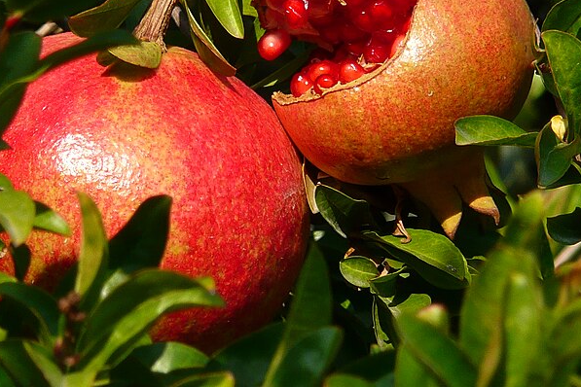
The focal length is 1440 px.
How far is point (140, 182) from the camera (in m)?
0.35
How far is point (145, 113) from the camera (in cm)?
36.2
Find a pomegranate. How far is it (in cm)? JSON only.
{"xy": [173, 161], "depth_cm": 35.4}
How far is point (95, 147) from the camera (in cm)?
35.3
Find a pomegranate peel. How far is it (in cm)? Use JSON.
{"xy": [417, 60], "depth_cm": 37.0}
